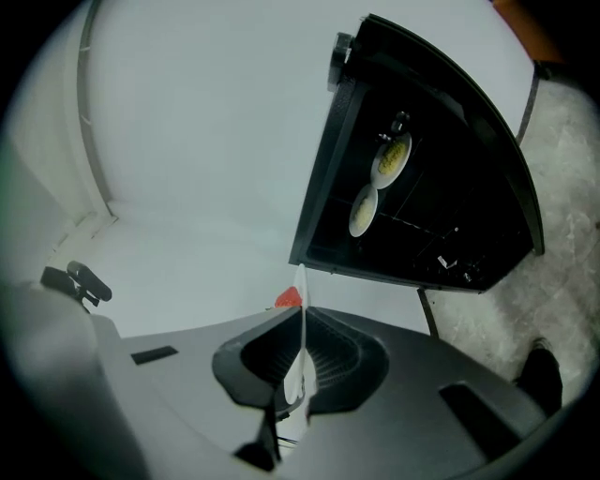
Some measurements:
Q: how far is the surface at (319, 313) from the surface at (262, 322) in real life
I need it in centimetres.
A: The surface at (262, 322) and the surface at (319, 313) are 3.9 centimetres apart.
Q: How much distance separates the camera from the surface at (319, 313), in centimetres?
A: From where the picture was taken, the surface at (319, 313) is about 9.1 centimetres away.
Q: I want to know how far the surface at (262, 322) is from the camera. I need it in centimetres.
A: In camera coordinates, the surface at (262, 322) has a depth of 7.3 centimetres.
